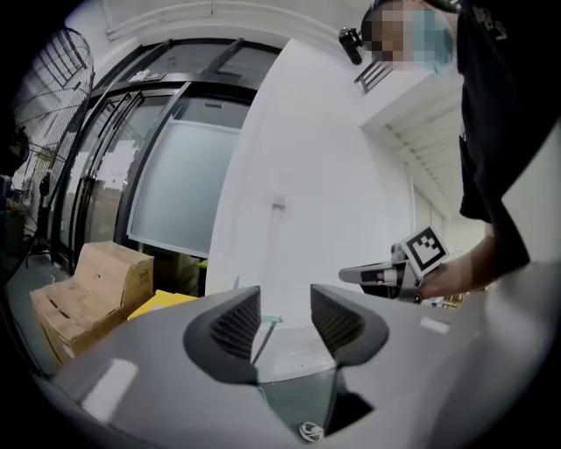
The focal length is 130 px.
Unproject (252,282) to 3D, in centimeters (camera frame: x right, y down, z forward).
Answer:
(-18.5, 35.9, 75.9)

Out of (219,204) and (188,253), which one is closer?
(219,204)

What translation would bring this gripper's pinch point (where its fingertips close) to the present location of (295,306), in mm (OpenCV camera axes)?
(86, 523, 726)

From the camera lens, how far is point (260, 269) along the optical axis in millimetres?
782

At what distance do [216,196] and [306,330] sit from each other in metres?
1.151

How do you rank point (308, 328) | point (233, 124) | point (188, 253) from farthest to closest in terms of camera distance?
point (233, 124), point (188, 253), point (308, 328)

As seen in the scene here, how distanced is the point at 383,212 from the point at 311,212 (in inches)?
35.84

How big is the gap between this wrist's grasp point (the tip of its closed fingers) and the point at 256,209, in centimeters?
72.1

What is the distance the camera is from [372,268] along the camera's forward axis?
19.3 cm

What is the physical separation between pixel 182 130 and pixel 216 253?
1.263 m

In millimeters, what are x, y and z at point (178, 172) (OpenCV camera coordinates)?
(-906, -452, 937)

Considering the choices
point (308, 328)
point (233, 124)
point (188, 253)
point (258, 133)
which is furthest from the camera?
point (233, 124)

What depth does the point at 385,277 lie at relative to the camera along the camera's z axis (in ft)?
0.577

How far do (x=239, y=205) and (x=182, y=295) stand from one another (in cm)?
62.9

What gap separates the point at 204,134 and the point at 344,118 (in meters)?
1.451

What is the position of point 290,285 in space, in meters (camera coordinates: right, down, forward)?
(0.054, 0.409, 0.835)

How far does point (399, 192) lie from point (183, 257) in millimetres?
2681

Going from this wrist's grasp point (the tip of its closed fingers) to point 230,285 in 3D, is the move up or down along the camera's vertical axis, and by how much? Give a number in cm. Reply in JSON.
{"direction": "down", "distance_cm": 31.0}

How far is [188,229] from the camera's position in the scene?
95.0 cm

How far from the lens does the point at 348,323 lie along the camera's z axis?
0.065 m

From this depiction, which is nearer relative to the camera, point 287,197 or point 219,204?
point 219,204

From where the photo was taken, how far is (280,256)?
2.718ft

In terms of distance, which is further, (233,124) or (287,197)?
(233,124)

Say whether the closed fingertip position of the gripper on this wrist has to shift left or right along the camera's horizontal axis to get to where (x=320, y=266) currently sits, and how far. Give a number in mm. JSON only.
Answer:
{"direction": "right", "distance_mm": 266}

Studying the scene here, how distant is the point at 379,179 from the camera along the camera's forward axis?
47.96 inches

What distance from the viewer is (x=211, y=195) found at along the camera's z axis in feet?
3.336

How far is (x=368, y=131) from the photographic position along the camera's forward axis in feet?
4.023
